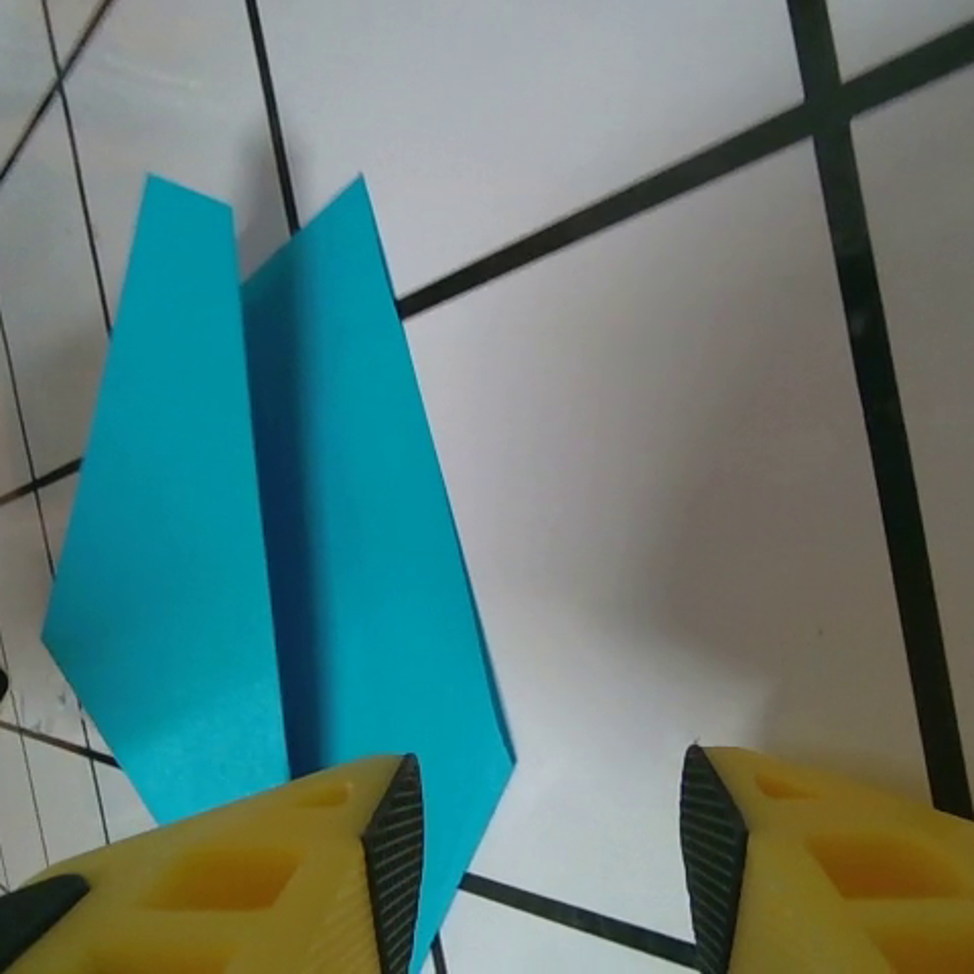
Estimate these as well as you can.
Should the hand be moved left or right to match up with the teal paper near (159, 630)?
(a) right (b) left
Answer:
b
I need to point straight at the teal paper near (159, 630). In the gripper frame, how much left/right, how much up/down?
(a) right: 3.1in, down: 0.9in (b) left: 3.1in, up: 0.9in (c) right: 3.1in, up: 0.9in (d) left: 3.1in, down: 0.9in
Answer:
d
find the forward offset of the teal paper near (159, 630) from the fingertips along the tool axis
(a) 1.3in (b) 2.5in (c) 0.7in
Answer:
b
